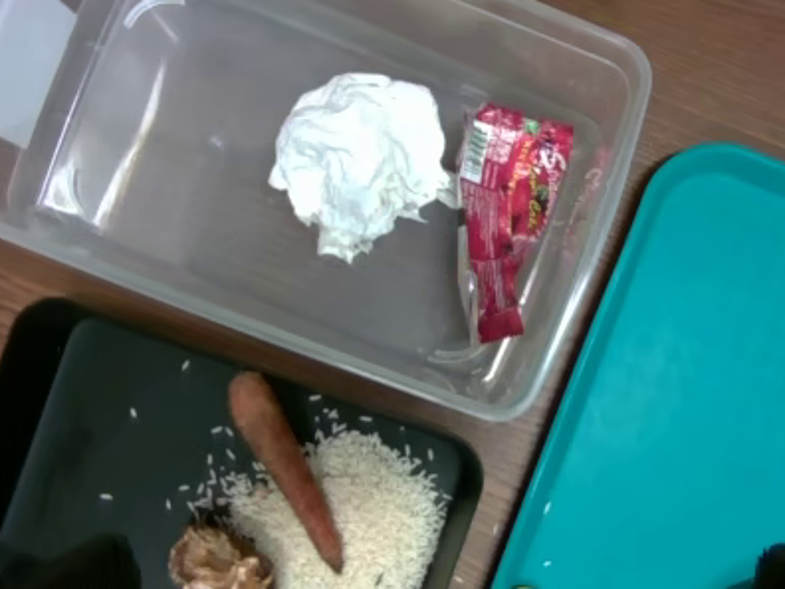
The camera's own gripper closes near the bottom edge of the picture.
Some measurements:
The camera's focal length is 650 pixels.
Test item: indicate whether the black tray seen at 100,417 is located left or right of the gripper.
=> Left.
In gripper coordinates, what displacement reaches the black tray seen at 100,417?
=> 8.2 inches left; 5.4 inches down; 10.0 inches forward.
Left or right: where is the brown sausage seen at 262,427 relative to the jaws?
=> Left.
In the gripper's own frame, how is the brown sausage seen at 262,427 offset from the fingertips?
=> 4.1 inches left; 5.1 inches down; 9.1 inches forward.
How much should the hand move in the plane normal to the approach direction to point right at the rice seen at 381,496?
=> 1.6 inches left; 7.1 inches down.
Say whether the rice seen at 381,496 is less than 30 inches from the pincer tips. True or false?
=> True.
